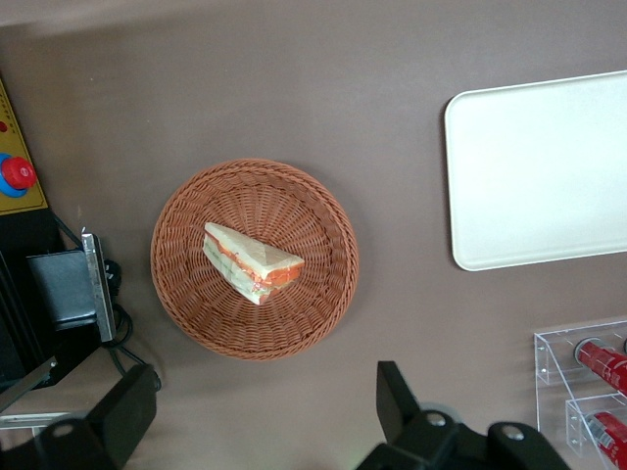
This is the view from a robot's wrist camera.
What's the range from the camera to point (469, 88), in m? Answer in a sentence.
From the lens, point (469, 88) is about 0.543 m away.
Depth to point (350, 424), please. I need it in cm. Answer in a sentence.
In camera coordinates, point (350, 424) has a depth of 65.3 cm.
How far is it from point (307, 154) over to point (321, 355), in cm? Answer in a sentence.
Between point (307, 154) and point (321, 355), the distance is 32.6 cm.
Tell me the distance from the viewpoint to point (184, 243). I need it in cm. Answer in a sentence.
The depth of point (184, 243) is 56.6 cm.
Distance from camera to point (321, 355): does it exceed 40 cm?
yes
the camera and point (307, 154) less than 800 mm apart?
yes
